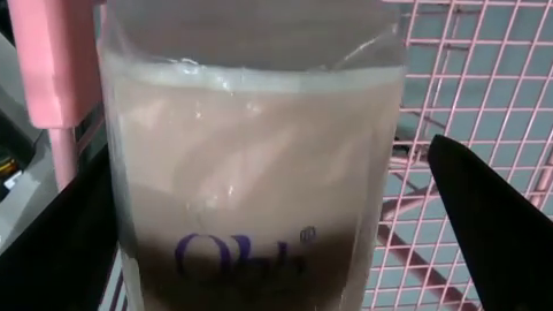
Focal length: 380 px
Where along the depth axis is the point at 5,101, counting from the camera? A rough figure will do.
21 inches.
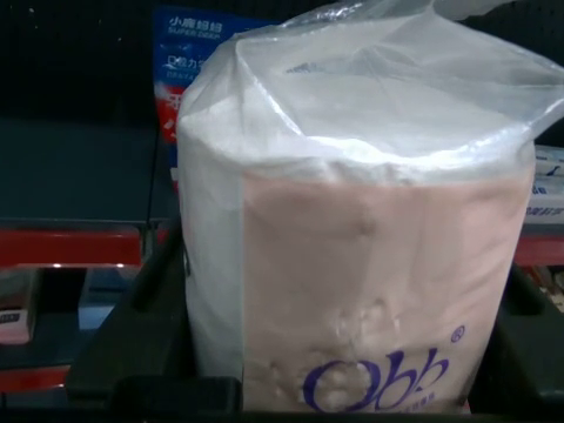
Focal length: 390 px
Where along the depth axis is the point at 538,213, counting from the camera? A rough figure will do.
19 inches.
